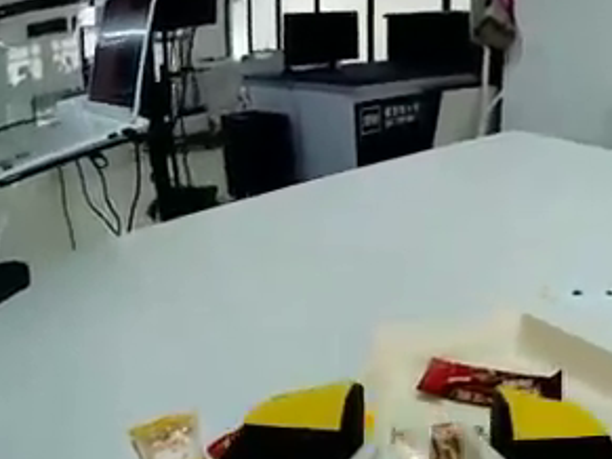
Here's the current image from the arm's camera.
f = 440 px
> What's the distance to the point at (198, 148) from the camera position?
Its depth is about 428.9 cm.
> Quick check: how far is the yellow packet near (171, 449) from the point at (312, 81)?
Roughly 235.8 cm.
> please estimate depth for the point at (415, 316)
37.7 cm or so.
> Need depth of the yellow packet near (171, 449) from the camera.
24.6 cm, roughly.
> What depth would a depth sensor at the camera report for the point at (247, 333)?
It's roughly 38.2 cm from the lens.
